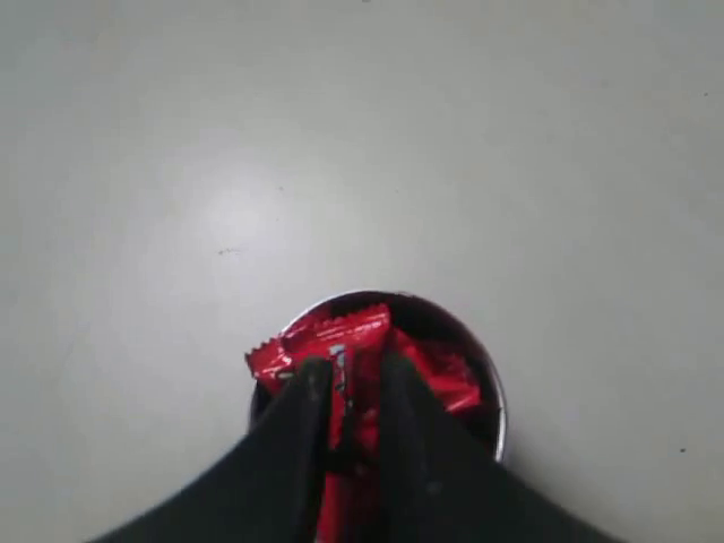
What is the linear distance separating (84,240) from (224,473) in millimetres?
243

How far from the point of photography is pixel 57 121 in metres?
0.33

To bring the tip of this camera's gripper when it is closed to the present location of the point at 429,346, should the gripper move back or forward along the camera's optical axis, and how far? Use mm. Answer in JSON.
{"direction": "forward", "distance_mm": 32}

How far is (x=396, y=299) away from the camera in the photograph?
15.9 cm

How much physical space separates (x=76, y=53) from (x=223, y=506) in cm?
36.7

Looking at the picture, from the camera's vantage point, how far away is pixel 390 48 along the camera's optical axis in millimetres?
316

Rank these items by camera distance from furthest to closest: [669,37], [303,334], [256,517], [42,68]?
[42,68]
[669,37]
[303,334]
[256,517]

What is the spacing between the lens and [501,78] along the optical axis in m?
0.29

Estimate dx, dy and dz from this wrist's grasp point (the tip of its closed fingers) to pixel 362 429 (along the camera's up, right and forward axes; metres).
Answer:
(-0.012, 0.001, 0.014)

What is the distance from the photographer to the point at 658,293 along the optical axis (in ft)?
0.74

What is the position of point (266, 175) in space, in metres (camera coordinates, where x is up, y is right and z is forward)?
(0.037, -0.048, 0.285)

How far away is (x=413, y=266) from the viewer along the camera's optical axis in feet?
0.81

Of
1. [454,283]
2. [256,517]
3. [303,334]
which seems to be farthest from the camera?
[454,283]

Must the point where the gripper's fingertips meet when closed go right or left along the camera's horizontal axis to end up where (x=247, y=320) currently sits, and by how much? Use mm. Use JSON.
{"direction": "left", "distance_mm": 49}

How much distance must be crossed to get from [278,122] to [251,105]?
22 millimetres

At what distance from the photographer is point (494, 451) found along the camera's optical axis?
13.6 cm

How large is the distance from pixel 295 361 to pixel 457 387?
0.04m

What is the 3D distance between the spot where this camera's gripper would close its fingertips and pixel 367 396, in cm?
1.7

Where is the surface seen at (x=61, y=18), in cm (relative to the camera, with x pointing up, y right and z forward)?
(15.3, -20.0, 37.7)

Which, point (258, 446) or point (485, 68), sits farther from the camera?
point (485, 68)

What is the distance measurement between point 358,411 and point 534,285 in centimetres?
12.6

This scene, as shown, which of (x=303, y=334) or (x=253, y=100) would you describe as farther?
(x=253, y=100)

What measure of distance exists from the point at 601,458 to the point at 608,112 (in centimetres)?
16.1

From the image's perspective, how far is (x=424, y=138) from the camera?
11.06 inches

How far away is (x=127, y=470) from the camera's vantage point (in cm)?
22.2

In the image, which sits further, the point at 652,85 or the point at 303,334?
the point at 652,85

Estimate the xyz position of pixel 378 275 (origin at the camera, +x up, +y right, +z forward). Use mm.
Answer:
(-12, 8, 248)
